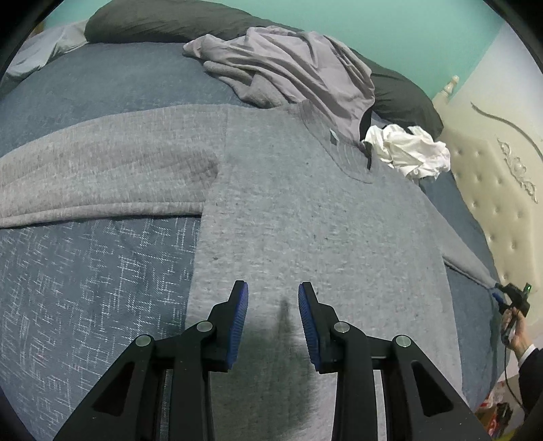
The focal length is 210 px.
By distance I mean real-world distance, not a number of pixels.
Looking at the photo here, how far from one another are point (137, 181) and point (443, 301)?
1.562 ft

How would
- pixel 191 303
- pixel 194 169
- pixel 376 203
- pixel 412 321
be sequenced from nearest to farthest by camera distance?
1. pixel 191 303
2. pixel 194 169
3. pixel 412 321
4. pixel 376 203

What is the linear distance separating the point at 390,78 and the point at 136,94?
1.004m

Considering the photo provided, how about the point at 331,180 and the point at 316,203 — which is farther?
the point at 331,180

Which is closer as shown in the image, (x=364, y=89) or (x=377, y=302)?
(x=377, y=302)

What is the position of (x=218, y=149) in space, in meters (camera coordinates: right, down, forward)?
(-0.062, -0.093, 0.224)

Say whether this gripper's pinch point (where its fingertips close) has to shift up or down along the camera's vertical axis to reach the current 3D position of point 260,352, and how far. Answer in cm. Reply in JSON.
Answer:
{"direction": "down", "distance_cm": 5.9}

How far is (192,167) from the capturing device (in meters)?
0.190

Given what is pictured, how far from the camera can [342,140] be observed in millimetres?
386

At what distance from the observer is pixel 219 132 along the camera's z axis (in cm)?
24.3

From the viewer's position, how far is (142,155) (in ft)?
0.567

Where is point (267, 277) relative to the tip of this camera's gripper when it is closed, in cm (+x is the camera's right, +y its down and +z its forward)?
(-0.4, 0.3, 3.6)

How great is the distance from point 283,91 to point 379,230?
30.4cm

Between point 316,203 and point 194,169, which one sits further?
point 316,203

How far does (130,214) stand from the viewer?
0.152 m

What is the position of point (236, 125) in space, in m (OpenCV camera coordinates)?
(-0.051, -0.147, 0.263)

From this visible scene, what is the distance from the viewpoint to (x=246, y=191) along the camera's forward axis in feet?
0.616

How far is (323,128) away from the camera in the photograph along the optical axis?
347mm

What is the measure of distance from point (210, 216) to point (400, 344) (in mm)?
156

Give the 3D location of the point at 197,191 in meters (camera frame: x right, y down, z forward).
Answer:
(-0.071, -0.036, 0.186)

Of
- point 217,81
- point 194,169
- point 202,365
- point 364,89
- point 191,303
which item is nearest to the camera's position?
point 202,365

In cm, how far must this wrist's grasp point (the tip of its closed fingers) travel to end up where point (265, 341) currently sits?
5.5

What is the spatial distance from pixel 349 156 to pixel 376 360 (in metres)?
0.375

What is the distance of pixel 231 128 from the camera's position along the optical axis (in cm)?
25.6

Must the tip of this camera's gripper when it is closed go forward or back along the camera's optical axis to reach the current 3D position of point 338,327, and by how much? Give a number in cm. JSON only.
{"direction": "back", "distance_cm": 5.4}

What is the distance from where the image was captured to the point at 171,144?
188 millimetres

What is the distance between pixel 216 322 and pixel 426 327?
306mm
